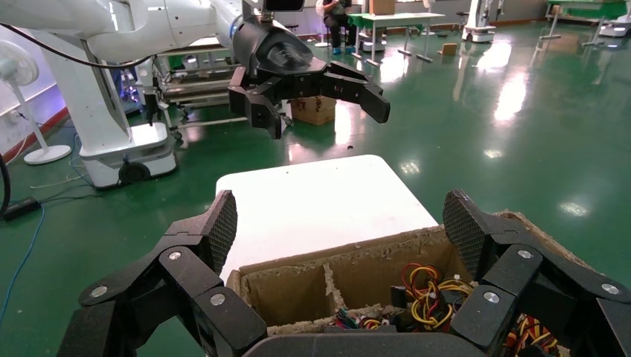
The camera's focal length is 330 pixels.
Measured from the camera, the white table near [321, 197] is 0.99 m away.
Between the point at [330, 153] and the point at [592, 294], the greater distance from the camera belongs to the point at [330, 153].
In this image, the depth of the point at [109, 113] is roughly 2.03 m.
